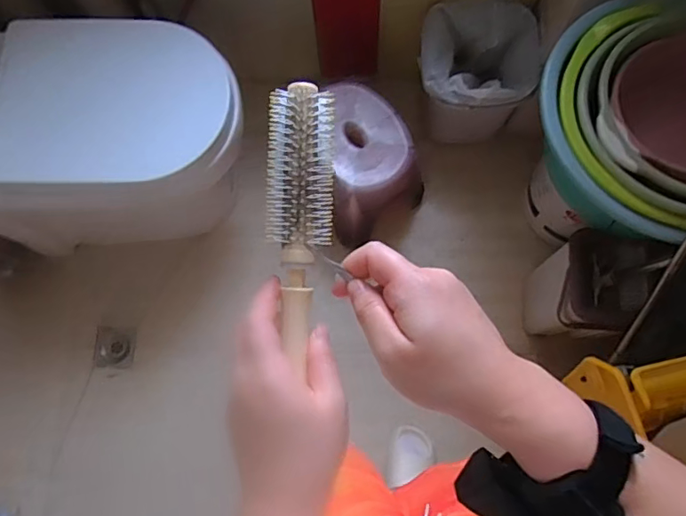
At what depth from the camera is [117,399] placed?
1.30 metres

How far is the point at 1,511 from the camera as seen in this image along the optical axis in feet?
3.82

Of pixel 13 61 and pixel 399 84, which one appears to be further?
pixel 399 84

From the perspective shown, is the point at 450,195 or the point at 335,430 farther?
the point at 450,195

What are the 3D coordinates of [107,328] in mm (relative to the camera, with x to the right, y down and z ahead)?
(-578, 173, 1295)

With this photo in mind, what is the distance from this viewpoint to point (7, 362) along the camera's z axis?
120.3 cm

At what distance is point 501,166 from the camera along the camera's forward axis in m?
1.33

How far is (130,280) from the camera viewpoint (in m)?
1.30

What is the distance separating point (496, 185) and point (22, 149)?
3.520 ft

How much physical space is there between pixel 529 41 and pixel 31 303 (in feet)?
4.08

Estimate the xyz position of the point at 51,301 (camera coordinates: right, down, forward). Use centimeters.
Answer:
(-69.0, 10.2, 124.8)

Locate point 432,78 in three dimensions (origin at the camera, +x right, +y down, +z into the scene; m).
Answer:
(0.184, -0.369, 1.089)

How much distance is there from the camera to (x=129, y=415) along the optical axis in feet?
4.26

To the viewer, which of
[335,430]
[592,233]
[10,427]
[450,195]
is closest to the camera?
[335,430]

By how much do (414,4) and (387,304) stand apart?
1.03 m

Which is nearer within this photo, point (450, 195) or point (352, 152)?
point (352, 152)

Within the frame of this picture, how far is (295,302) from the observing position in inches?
12.55

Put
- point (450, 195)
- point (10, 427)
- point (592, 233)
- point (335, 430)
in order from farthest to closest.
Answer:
1. point (450, 195)
2. point (10, 427)
3. point (592, 233)
4. point (335, 430)

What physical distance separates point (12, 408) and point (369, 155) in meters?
0.99

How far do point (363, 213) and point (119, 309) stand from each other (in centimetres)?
65.3

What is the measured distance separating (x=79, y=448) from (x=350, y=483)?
3.011 ft

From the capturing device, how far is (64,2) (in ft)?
3.69

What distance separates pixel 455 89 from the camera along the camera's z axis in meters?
1.08
